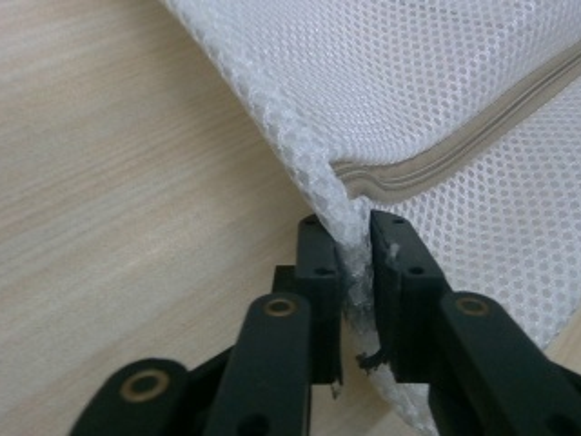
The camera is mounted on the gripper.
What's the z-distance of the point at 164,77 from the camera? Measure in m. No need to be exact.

0.14 meters.

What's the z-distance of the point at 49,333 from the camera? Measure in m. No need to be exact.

0.10 meters.

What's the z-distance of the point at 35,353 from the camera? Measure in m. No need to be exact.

0.10 meters.

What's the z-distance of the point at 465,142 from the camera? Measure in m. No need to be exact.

0.15 meters.

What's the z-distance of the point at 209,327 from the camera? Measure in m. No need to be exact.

0.11 meters.

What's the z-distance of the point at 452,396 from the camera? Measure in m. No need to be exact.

0.06 meters.

